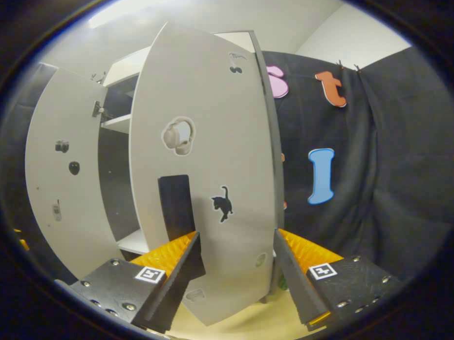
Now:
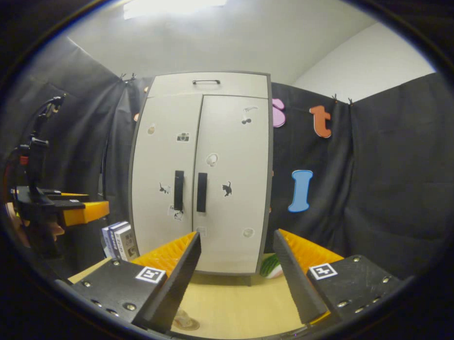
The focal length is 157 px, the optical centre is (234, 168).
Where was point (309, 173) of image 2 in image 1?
[329, 152]
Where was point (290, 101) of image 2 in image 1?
[289, 68]
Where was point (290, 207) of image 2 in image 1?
[311, 198]
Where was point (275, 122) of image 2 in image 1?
[275, 92]
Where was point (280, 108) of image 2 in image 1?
[279, 75]
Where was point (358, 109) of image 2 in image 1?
[368, 75]
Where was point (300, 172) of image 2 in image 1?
[318, 152]
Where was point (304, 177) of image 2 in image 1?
[324, 158]
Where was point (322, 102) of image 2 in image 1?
[328, 68]
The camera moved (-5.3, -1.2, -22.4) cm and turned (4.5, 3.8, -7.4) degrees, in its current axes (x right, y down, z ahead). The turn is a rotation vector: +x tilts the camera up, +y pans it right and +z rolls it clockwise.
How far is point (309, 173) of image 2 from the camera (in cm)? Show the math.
In image 1: (329, 152)
Lens distortion: too large to triangulate
Depth by eye ~ 95.1 cm
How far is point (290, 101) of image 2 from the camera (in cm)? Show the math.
In image 1: (289, 68)
Lens distortion: too large to triangulate
Depth by eye ~ 96.5 cm
